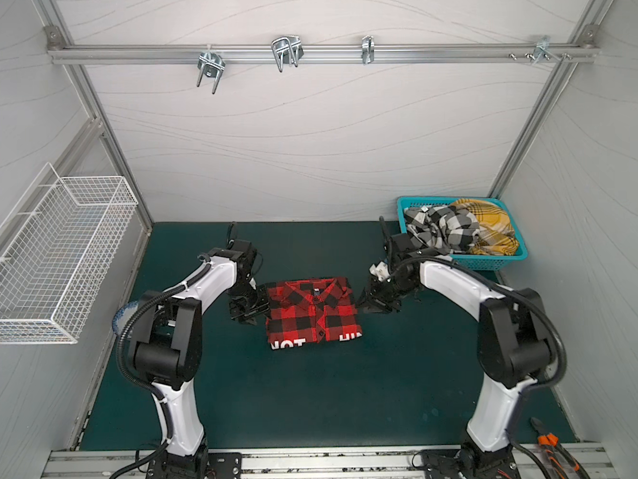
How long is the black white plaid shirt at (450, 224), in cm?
20.8
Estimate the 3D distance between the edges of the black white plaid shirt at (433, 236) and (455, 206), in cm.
11.8
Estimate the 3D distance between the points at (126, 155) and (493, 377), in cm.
110.0
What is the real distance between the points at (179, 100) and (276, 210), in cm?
44.3
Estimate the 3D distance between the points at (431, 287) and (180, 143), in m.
0.803
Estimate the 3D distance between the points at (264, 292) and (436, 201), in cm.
68.7
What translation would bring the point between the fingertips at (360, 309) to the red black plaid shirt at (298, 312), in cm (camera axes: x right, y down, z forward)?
-16.4, 1.3, 2.3
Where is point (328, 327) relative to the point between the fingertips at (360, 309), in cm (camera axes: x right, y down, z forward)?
-8.4, 4.9, -0.2
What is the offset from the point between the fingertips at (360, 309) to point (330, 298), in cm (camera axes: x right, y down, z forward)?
-7.4, -2.1, 6.9
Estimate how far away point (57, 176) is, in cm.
77.1
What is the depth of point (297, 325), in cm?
94.5
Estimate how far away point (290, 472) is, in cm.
76.3
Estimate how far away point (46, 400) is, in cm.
76.3
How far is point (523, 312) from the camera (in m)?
0.559
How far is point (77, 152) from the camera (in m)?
0.845
